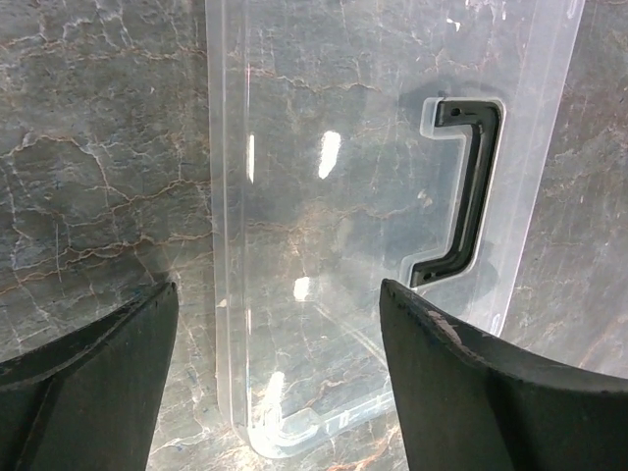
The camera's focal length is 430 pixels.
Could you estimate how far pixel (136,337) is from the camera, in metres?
Roughly 0.103 m from the viewpoint.
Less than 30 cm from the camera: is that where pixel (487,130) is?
yes
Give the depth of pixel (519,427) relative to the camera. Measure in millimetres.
Looks like 64 mm.
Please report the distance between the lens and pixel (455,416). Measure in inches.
Its depth is about 3.4 in.
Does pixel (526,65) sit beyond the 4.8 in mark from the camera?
yes
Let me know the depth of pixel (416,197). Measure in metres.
Approximately 0.208 m.
